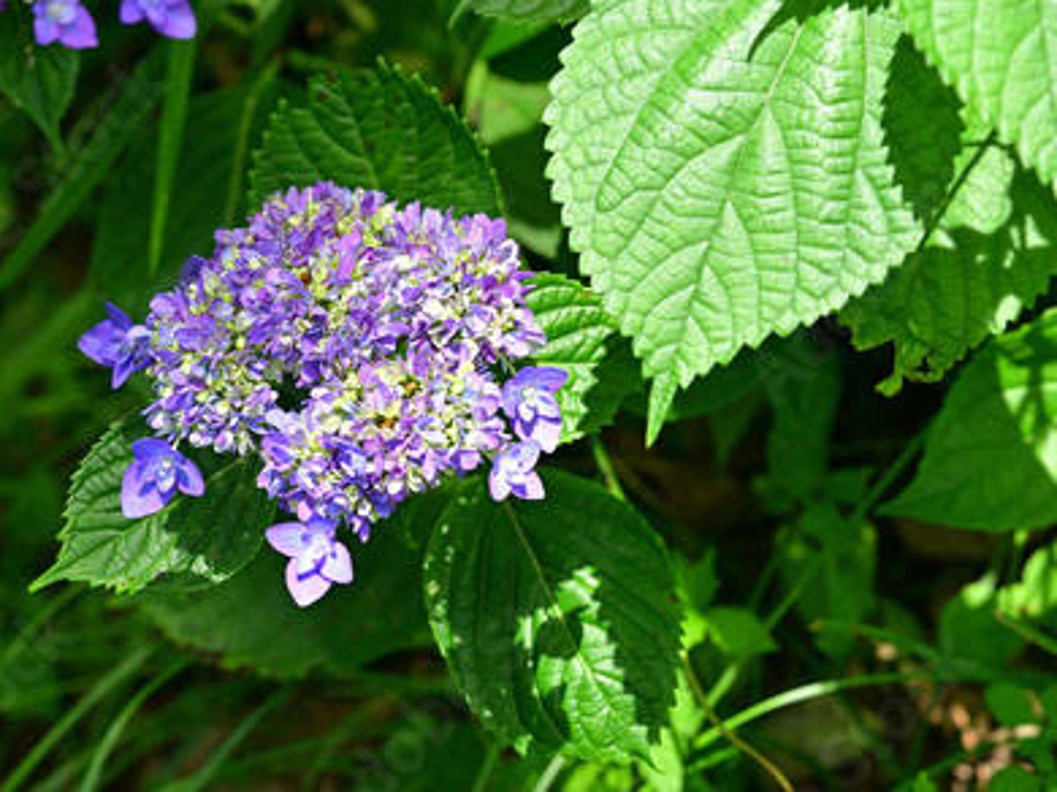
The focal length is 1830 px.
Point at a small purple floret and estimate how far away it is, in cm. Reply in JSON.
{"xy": [310, 557], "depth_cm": 46.0}
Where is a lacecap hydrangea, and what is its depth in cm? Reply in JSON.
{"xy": [340, 367], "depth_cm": 46.6}
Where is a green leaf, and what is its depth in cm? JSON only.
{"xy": [727, 147], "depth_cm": 48.0}
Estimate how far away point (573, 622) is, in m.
0.50
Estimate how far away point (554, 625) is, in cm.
50.4
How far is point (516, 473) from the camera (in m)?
0.46
